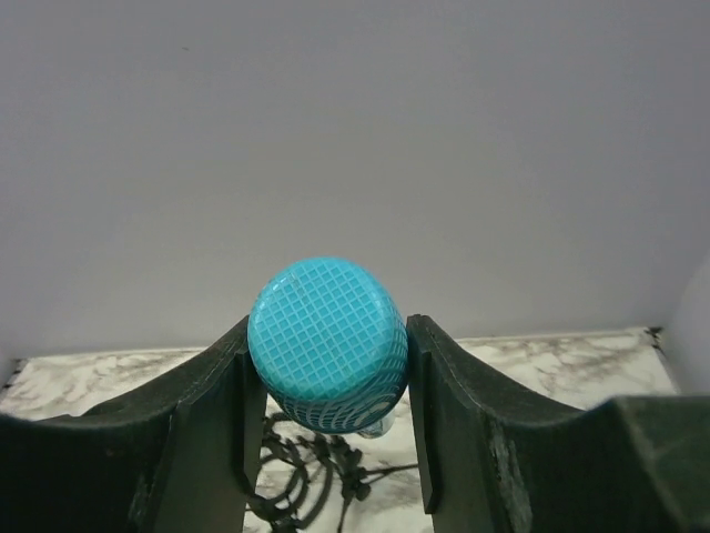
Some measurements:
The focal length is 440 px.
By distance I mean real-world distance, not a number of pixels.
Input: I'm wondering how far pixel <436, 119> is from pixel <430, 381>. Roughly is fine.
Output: 44 centimetres
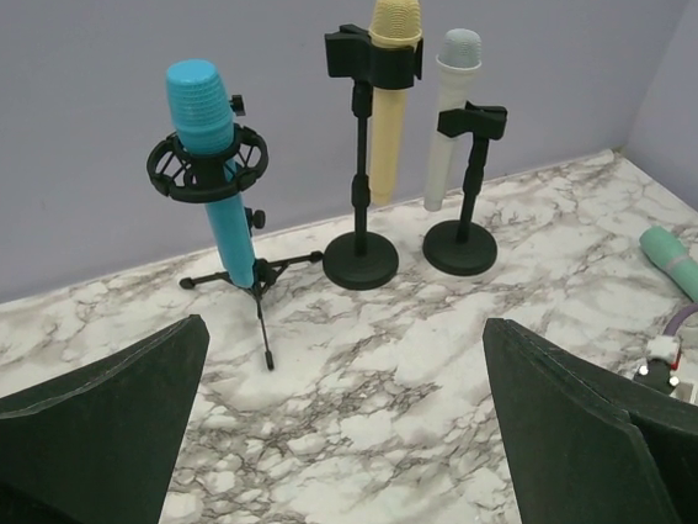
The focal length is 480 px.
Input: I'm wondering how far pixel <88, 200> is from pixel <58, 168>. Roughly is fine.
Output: 5 centimetres
